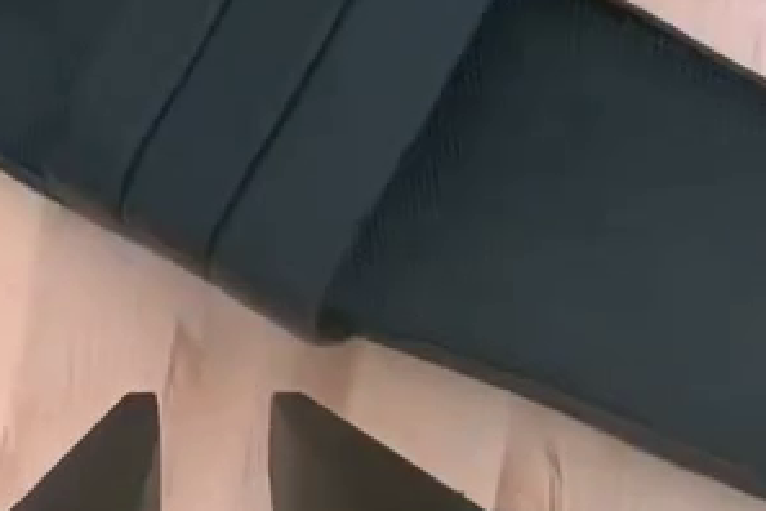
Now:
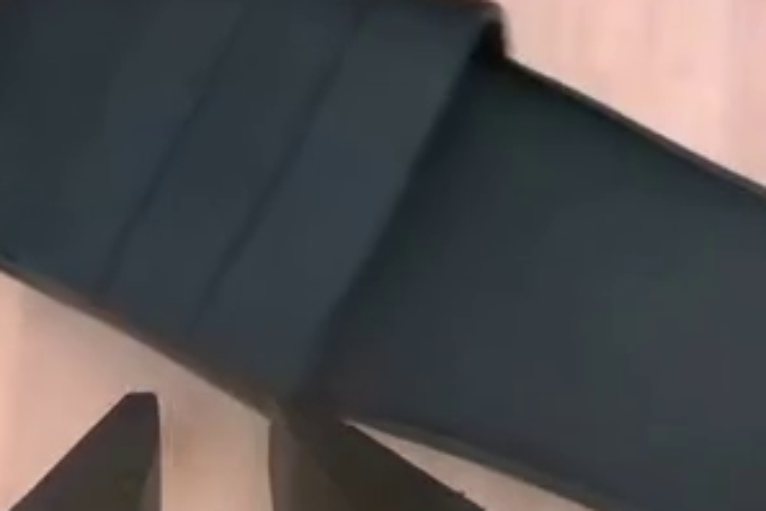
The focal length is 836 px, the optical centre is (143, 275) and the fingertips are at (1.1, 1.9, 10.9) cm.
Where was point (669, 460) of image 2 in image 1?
[700, 388]
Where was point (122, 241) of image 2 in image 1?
[143, 149]
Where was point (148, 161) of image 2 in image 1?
[171, 66]
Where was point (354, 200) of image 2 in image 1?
[386, 107]
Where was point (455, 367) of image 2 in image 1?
[485, 289]
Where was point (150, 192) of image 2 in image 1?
[173, 99]
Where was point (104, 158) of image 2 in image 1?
[127, 63]
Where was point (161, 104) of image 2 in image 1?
[186, 6]
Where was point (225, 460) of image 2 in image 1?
[242, 381]
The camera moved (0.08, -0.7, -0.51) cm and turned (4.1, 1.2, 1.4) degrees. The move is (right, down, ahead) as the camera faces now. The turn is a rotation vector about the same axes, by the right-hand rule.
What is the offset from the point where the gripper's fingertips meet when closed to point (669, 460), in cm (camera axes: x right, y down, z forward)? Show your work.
Same point in image 1: (700, 388)
Lens distortion: small
With the camera's turn undone = (700, 388) rotated by (-4.1, -1.2, -1.4) degrees = (685, 434)
Shift in y = 434 − 460 = -26 px
Pixels from centre = 434 − 275 = 159 px
Depth = (focal length × move down − pixels from centre × move ahead) / shift = (836 × (-0.7) − 159 × (-0.51)) / (-26) = (-585.2 − (-81.09)) / (-26) = -504.11 / (-26) = 19.4 cm
Right of the camera ≈ 12.4 cm
Down from the camera ≈ 4.4 cm
From the fingertips = (right, down, depth) − fingertips = (12.4, 4.4, 19.4) − (1.1, 1.9, 10.9) = (11.3, 2.5, 8.5) cm
Between the fingers? no
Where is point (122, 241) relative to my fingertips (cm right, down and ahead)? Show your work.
Same point in image 1: (143, 149)
Lens distortion: small
With the camera's turn undone = (143, 149) rotated by (-4.1, -1.2, -1.4) degrees = (123, 210)
Shift in y = 210 − 241 = -31 px
Pixels from centre = 210 − 275 = -65 px
Depth = (focal length × move down − pixels from centre × move ahead) / shift = (836 × (-0.7) − (-65) × (-0.51)) / (-31) = (-585.2 − 33.15) / (-31) = -618.35 / (-31) = 19.9 cm
Right of the camera = (x − centre x) × depth / focal length = (122 − 143) × 19.9 / 836 = -0.5 cm
Down from the camera = (y − centre y) × depth / focal length = (241 − 275) × 19.9 / 836 = -0.8 cm
From the fingertips = (right, down, depth) − fingertips = (-0.5, -0.8, 19.9) − (1.1, 1.9, 10.9) = (-1.6, -2.7, 9.0) cm
Between the fingers? no
